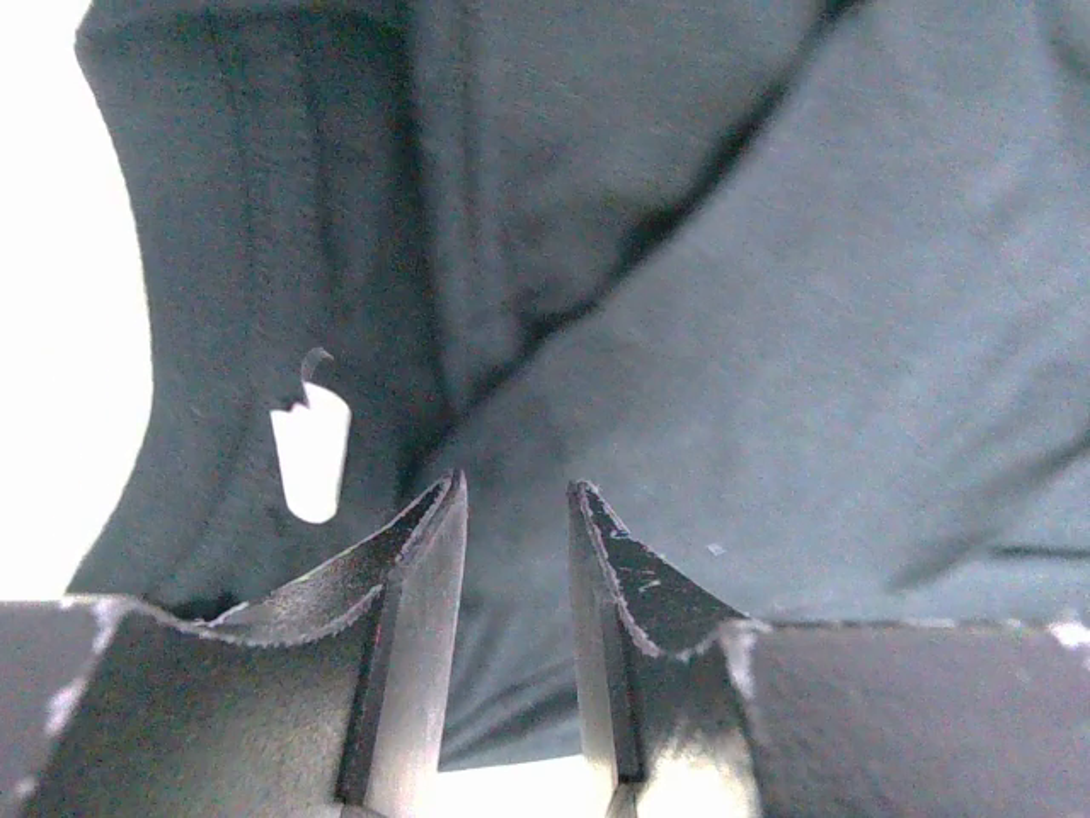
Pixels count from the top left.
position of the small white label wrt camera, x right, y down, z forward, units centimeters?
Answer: (-4.4, 0.4, 12.7)
